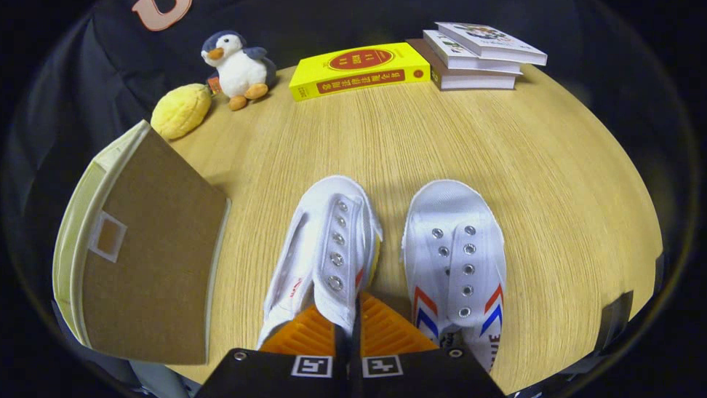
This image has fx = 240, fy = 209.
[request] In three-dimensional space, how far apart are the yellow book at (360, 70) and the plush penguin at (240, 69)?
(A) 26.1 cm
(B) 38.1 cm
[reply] (A) 26.1 cm
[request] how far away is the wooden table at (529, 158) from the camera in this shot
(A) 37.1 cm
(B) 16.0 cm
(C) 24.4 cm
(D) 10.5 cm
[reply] (C) 24.4 cm
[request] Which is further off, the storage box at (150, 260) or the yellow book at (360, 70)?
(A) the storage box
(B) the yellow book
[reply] (B) the yellow book
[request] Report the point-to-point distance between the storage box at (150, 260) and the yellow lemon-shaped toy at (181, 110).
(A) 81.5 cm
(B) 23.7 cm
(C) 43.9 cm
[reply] (C) 43.9 cm
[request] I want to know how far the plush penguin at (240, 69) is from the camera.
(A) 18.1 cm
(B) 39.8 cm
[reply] (B) 39.8 cm
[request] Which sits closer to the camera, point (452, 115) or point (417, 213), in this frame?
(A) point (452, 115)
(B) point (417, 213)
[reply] (B) point (417, 213)
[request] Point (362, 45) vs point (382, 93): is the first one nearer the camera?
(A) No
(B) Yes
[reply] (A) No
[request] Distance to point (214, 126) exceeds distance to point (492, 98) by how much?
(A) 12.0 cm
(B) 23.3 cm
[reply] (A) 12.0 cm
